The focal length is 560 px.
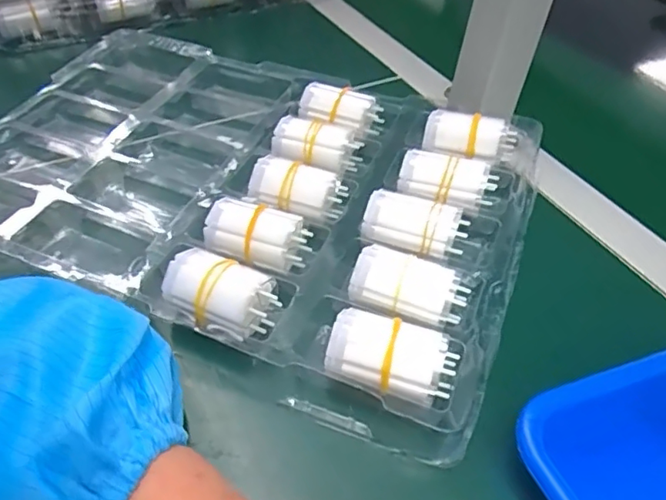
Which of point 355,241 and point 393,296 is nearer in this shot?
point 393,296

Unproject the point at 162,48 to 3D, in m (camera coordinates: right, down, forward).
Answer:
(-0.167, -0.198, 0.533)

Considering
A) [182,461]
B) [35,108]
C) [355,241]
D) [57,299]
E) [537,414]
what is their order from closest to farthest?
1. [182,461]
2. [57,299]
3. [537,414]
4. [355,241]
5. [35,108]

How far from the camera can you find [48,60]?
1.848 feet

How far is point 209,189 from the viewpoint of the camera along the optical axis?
38.3 centimetres

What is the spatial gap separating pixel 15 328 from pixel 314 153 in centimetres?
24.5

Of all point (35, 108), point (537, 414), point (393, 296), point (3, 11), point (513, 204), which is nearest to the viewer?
point (537, 414)

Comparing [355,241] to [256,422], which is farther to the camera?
[355,241]

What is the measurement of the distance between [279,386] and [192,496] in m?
0.106

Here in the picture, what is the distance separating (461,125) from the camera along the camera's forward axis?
0.430 metres

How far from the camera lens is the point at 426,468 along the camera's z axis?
28.5 centimetres

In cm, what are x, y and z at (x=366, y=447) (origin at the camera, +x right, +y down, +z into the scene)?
(1.6, 10.0, 28.8)

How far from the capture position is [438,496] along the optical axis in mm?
278

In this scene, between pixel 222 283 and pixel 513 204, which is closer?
pixel 222 283

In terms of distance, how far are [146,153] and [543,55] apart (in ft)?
7.192

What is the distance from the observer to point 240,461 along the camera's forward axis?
27.8cm

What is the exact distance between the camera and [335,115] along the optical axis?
450 millimetres

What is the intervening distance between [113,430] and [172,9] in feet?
1.736

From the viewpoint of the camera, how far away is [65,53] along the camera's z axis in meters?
0.568

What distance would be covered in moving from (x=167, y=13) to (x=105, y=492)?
0.550 metres

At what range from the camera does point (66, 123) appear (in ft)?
1.529

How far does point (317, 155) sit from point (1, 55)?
0.377 meters

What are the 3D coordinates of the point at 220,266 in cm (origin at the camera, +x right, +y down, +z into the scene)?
(-6.4, 1.0, 31.2)
